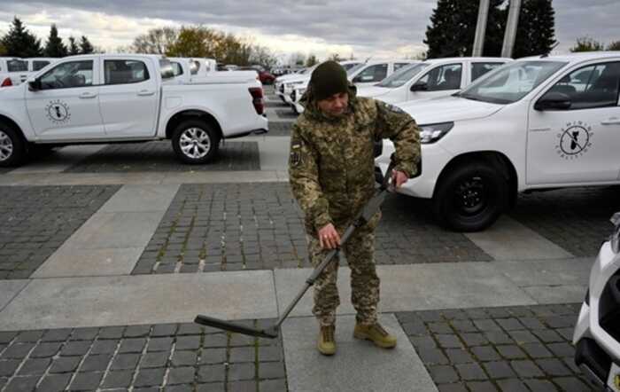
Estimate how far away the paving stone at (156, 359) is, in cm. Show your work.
Opposite edges: (143, 360), (167, 358)
Actual span ≈ 14.8 cm
Span in pixels = √((167 - 143)² + (360 - 358)²) = 24 px
Focal length ≈ 510 px
Distance = focal length · actual span / span in pixels = 510 · 14.8 / 24 = 314.5 cm
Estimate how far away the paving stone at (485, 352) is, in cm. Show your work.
Opposite edges: (470, 348), (500, 357)
Actual span ≈ 19.2 cm
Span in pixels = √((500 - 470)² + (357 - 348)²) = 31 px
Distance = focal length · actual span / span in pixels = 510 · 19.2 / 31 = 315.9 cm
